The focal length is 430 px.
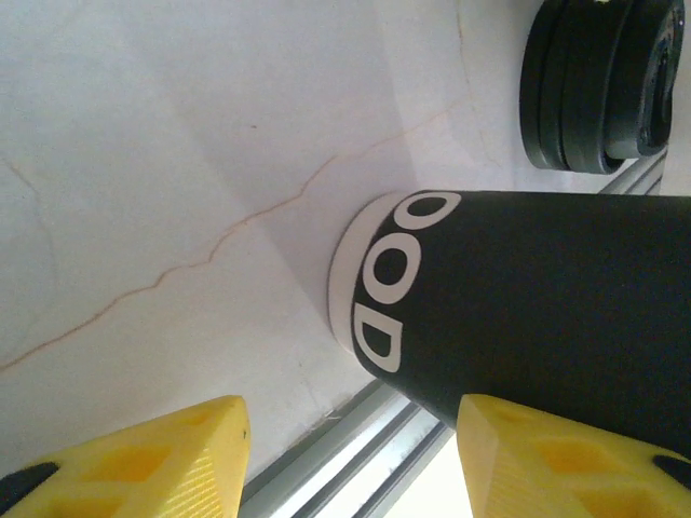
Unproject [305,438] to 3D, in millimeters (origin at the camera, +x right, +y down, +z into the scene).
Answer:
(-14, 60, 140)

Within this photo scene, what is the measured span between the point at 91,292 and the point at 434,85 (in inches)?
5.01

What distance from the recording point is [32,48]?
69mm

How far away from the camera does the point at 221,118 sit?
0.314 feet

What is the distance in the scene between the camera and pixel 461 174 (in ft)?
0.584

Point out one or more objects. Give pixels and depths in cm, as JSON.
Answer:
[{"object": "takeout coffee cup", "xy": [519, 291], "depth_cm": 8.7}]

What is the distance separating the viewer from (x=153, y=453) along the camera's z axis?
0.070 metres

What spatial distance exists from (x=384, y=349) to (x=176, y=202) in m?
0.064

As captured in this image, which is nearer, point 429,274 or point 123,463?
point 123,463

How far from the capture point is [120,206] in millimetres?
84

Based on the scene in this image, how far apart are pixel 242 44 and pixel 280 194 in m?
0.036

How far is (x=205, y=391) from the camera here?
108 mm

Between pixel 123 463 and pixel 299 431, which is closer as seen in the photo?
pixel 123 463

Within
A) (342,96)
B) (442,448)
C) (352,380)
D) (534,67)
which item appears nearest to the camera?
(342,96)

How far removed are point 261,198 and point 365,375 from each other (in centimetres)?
8.2

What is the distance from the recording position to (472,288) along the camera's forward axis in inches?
3.70

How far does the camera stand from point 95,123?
78 millimetres

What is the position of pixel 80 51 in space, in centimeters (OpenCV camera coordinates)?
(-4.7, -3.7, 7.4)
